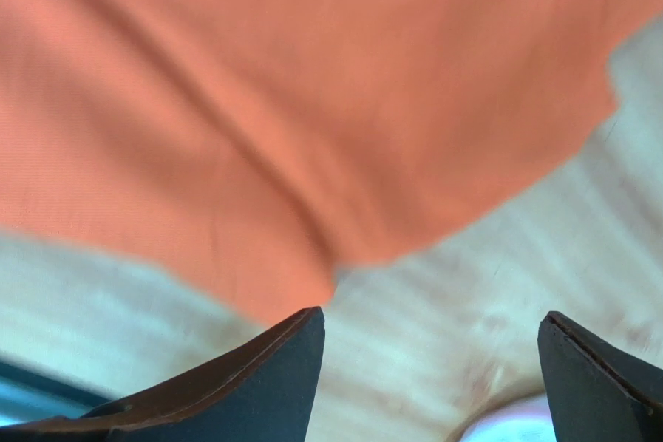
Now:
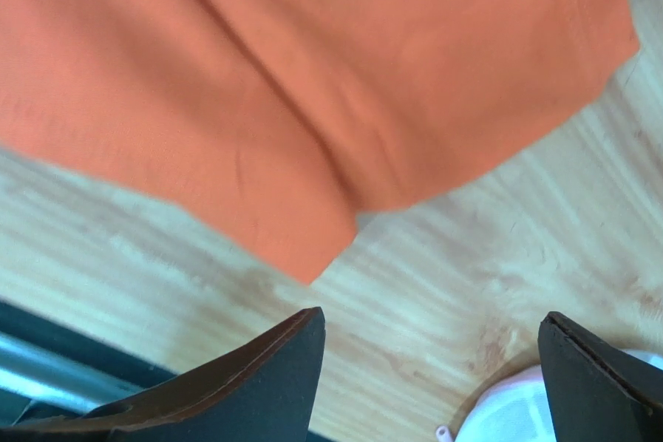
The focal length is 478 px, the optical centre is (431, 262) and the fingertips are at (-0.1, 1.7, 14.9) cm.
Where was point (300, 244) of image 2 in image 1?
[279, 295]
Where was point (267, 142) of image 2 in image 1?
[241, 205]
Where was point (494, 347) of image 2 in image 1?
[479, 383]
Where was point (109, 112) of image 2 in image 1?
[80, 188]
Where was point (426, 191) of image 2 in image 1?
[406, 244]
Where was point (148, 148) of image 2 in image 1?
[122, 215]
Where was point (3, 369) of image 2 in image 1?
out of view
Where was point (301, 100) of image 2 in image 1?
[274, 166]
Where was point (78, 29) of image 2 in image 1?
[48, 110]
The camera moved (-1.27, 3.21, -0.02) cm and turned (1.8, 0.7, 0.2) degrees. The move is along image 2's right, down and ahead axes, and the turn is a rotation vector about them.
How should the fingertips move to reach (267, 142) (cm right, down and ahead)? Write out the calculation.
In image 1: (241, 205)
Lens distortion: small
With the camera's turn undone = (241, 205) rotated by (-1.8, -0.7, -0.2) degrees = (235, 221)
Shift in y = 221 - 142 = 79 px
Pixels from centre = 221 - 262 = -41 px
Depth = (focal length * move down - pixels from centre * move ahead) / shift = (478 * 3.21 - (-41) * (-0.02)) / 79 = (1534.38 - 0.82) / 79 = 1533.56 / 79 = 19.4 cm
Right of the camera = (x - centre x) * depth / focal length = (267 - 431) * 19.4 / 478 = -6.7 cm
Down from the camera = (y - centre y) * depth / focal length = (142 - 262) * 19.4 / 478 = -4.9 cm
Offset = (right, down, depth) - fingertips = (-6.7, -4.9, 19.4) - (-0.1, 1.7, 14.9) = (-6.6, -6.6, 4.5) cm
Between the fingers? no
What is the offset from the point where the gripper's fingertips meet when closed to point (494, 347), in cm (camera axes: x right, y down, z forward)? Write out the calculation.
In image 1: (479, 383)
Lens distortion: small
With the camera's turn undone = (479, 383) rotated by (-1.8, -0.7, -0.2) degrees = (474, 399)
Shift in y = 399 - 347 = 52 px
Pixels from centre = 399 - 262 = 137 px
Depth = (focal length * move down - pixels from centre * move ahead) / shift = (478 * 3.21 - 137 * (-0.02)) / 52 = (1534.38 - (-2.74)) / 52 = 1537.12 / 52 = 29.6 cm
Right of the camera = (x - centre x) * depth / focal length = (494 - 431) * 29.6 / 478 = 3.9 cm
Down from the camera = (y - centre y) * depth / focal length = (347 - 262) * 29.6 / 478 = 5.3 cm
Offset = (right, down, depth) - fingertips = (3.9, 5.3, 29.6) - (-0.1, 1.7, 14.9) = (4.0, 3.6, 14.7) cm
Between the fingers? no
